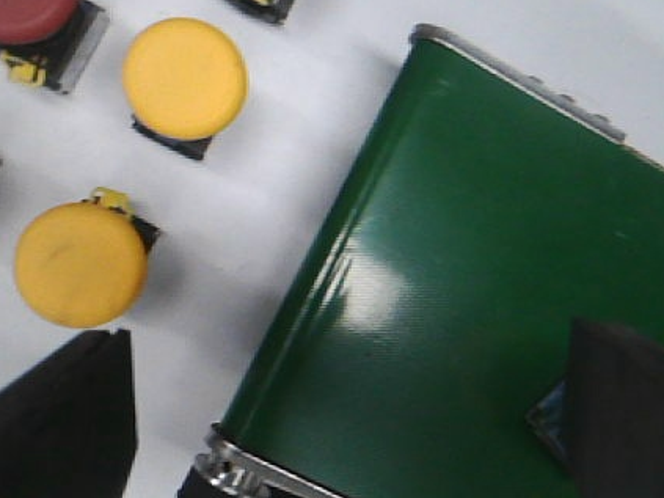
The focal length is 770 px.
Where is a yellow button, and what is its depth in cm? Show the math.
Location: (182, 73)
Edges: (123, 78), (247, 78)
Size in pixels = 247 - 123 = 124 px
Actual size ≈ 3.7 cm
Distance = focal length × actual size / size in pixels = 770 × 3.7 / 124 = 23.0 cm
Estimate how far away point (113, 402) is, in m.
0.109
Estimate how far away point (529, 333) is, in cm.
26.3
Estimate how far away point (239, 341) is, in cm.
31.3
